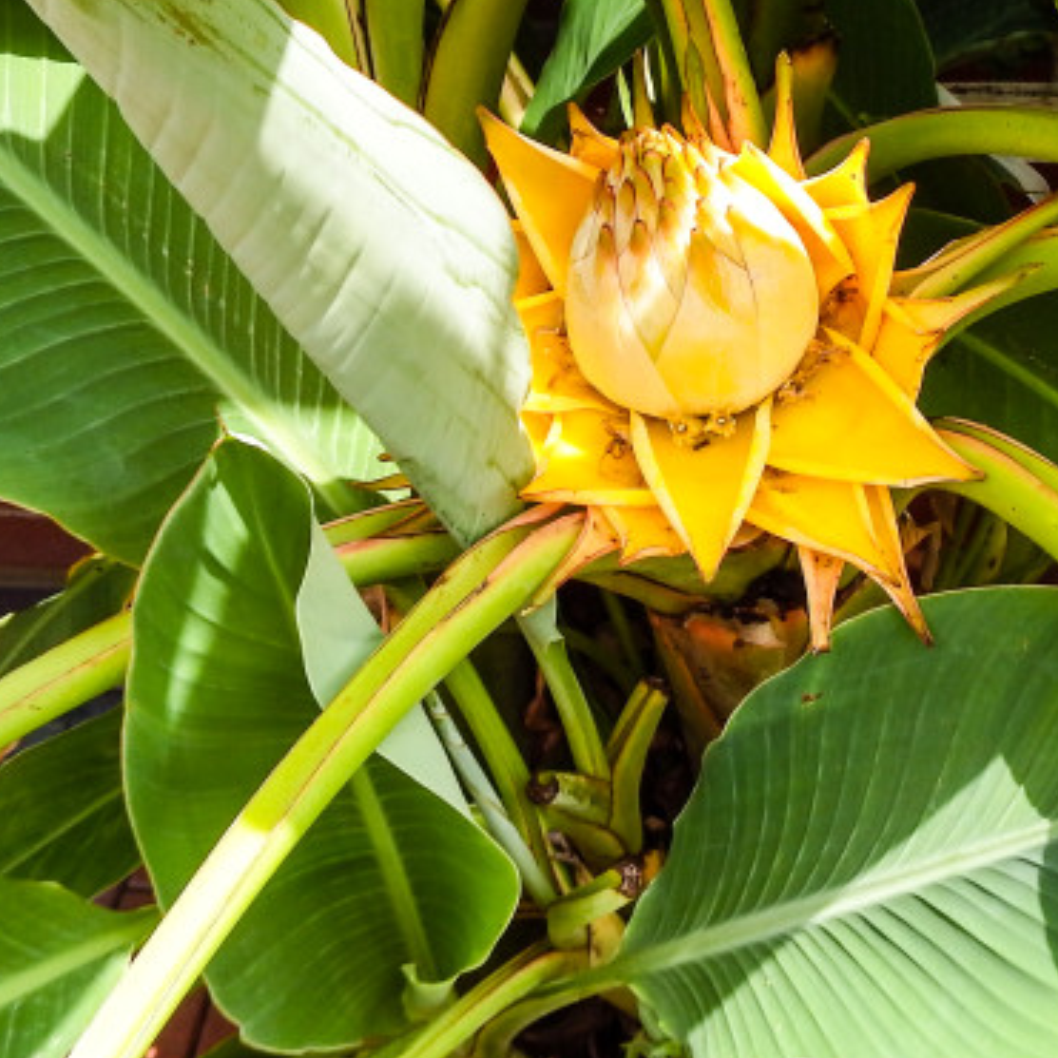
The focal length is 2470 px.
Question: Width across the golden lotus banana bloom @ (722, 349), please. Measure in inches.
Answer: Approximately 7.1 inches

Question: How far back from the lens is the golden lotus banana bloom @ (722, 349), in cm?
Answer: Approximately 90.6 centimeters

